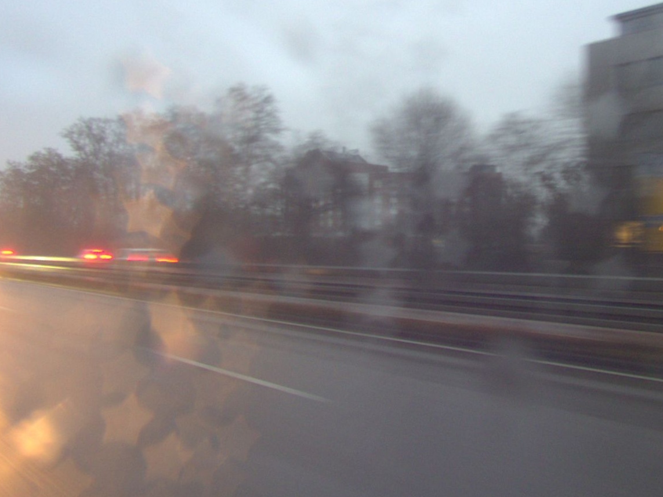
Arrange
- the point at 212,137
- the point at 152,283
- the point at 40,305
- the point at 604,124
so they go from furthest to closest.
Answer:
the point at 212,137, the point at 604,124, the point at 152,283, the point at 40,305

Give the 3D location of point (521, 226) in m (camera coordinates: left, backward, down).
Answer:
(-11.50, -33.77, -1.27)

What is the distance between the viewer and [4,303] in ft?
58.5

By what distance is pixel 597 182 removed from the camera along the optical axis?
28.5 metres

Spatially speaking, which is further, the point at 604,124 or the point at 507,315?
the point at 604,124

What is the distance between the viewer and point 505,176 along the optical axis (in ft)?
99.9

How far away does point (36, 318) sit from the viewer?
1365 cm

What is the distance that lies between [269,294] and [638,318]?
9.09m

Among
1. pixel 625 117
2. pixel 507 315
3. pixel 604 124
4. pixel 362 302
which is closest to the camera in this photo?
pixel 507 315

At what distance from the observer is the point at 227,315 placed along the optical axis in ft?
47.0

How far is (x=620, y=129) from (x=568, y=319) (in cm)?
2330

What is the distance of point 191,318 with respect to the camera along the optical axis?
45.0 ft

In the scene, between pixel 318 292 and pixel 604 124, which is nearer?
pixel 318 292

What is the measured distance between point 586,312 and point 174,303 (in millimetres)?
12801

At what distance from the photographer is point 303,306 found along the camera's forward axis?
50.3 ft

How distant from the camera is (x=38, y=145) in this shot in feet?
12.6

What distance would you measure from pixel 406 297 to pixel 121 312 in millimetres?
7528

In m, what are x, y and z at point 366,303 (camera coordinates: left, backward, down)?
(-0.75, -11.95, 1.10)

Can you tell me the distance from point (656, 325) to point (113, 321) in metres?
10.5

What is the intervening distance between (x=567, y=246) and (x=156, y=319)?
25.0m

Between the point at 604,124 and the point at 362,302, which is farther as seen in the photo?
the point at 604,124

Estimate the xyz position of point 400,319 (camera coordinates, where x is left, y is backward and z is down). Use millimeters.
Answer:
(-1579, -12985, 1544)

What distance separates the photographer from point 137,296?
20.1 m
